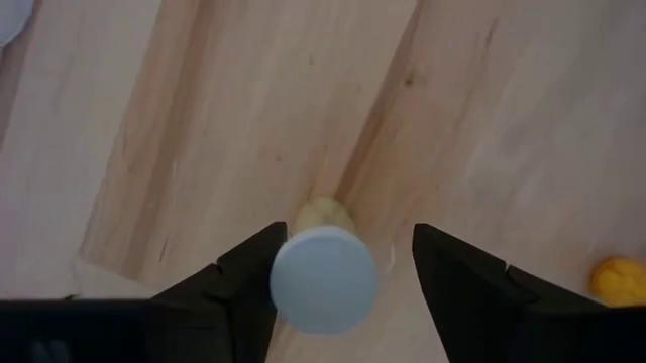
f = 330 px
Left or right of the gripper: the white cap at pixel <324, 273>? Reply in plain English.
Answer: With the gripper as reference, the white cap at pixel <324, 273> sits to the left.
